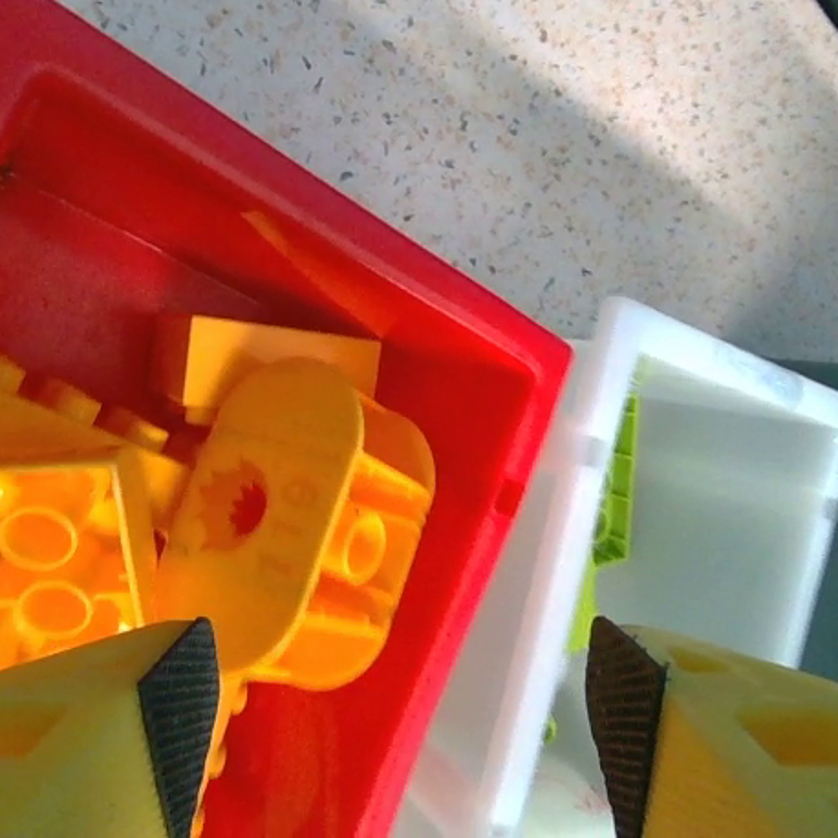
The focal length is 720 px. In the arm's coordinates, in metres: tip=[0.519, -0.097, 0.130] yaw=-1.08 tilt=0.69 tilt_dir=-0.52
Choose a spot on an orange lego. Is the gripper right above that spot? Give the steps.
Orange lego: at (302, 513)
Going straight down, the gripper lands at: (270, 565)
Error right in the picture ≈ 0.006 m
Error up in the picture ≈ 0.008 m
Picture right, in the arm's axes = (cos(yaw), sin(yaw)) = (cos(-1.08), sin(-1.08)) = (0.471, -0.882)
Picture up, in the arm's axes = (-sin(yaw), cos(yaw)) = (0.882, 0.471)
Move = error right × picture right + error up × picture up = 0.006 × (0.471, -0.882) + 0.008 × (0.882, 0.471) = (0.010, -0.002) m
New position = tip + move = (0.519, -0.097) + (0.010, -0.002) = (0.529, -0.099) m
Distance to move = √(0.010² + (-0.002)²) = 0.010 m
Lined up (within 0.02 m)? 0.010 < 0.02, so yes
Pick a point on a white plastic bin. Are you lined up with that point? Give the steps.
White plastic bin: at (745, 443)
Going straight down, the gripper lands at: (270, 565)
Error right in the picture ≈ 0.178 m
Error up in the picture ≈ 0.000 m
Picture right, in the arm's axes = (cos(yaw), sin(yaw)) = (cos(-1.08), sin(-1.08)) = (0.471, -0.882)
Picture up, in the arm's axes = (-sin(yaw), cos(yaw)) = (0.882, 0.471)
Move = error right × picture right + error up × picture up = 0.178 × (0.471, -0.882) + 0.000 × (0.882, 0.471) = (0.084, -0.157) m
New position = tip + move = (0.519, -0.097) + (0.084, -0.157) = (0.603, -0.254) m
Distance to move = √(0.084² + (-0.157)²) = 0.178 m
Lined up (within 0.02 m)? 0.178 ≥ 0.02, so no
